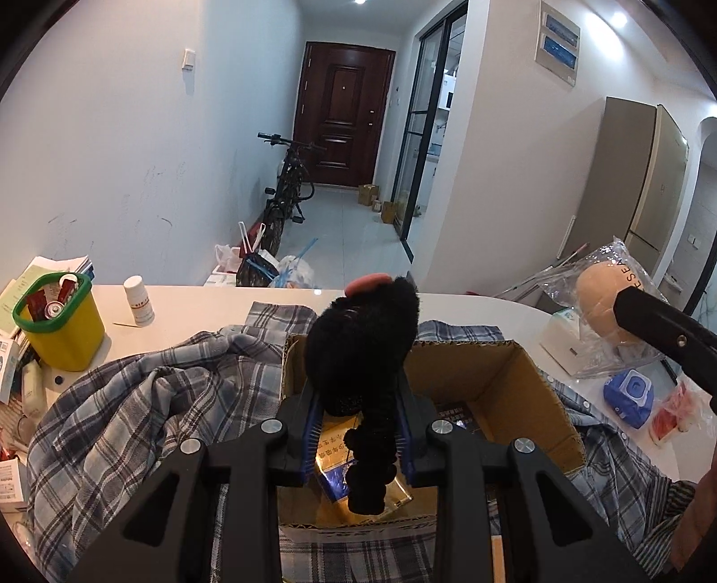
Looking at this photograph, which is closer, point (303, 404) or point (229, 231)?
point (303, 404)

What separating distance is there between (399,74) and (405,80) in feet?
1.132

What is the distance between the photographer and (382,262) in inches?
82.58

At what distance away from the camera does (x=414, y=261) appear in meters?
1.807

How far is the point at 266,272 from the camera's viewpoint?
1290mm

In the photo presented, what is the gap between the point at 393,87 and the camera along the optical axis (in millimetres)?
2727

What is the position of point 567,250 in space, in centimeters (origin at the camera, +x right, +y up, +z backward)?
(139.2, 34.5, -141.8)

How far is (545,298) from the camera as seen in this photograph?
1639 mm

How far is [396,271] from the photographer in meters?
2.030

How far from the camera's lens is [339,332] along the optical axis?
0.095 metres

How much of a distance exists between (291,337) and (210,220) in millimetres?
1412

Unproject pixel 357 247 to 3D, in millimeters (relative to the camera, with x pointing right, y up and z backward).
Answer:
(-4, 457, -2241)

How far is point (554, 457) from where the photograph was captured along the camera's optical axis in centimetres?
15.2

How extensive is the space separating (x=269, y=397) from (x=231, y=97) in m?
1.667

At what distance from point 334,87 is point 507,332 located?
150.68 inches

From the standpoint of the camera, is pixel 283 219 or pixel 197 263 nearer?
pixel 197 263

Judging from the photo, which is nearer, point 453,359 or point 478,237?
point 453,359
